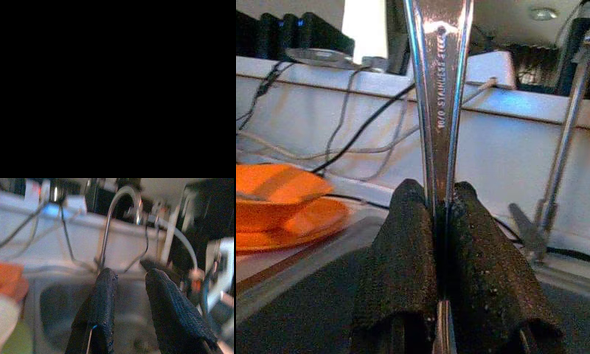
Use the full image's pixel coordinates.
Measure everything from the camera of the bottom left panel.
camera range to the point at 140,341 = 56 cm.
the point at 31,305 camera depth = 33 cm.
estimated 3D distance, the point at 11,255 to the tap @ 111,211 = 35 cm.
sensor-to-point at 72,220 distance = 52 cm.
